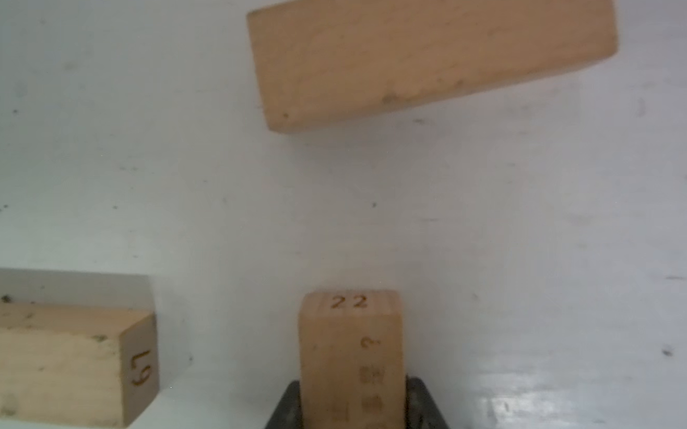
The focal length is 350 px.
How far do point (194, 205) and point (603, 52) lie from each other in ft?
0.33

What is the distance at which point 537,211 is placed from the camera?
83mm

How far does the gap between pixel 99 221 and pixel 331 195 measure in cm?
6.5

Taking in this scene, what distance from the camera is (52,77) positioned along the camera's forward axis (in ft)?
0.31

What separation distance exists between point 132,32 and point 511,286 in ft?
0.37

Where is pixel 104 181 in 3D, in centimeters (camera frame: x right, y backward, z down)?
(-6.4, -9.7, -0.8)

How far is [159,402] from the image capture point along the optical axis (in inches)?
4.21

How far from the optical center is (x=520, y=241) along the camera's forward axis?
0.280ft

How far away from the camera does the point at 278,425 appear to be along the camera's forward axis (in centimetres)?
7.9

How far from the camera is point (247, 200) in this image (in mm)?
94

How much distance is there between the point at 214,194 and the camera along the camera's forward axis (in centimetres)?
9.5

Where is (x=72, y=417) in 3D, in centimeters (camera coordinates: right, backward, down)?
(-6.9, -9.5, 4.9)

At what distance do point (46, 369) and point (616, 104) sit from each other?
153 millimetres

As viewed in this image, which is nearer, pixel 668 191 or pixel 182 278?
pixel 668 191

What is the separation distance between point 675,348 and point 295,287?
0.10 metres

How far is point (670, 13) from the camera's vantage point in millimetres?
73

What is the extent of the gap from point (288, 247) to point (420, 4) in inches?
2.47

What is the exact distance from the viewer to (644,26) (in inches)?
2.93

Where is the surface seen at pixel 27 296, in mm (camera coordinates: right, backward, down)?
(-91, -107, 22)
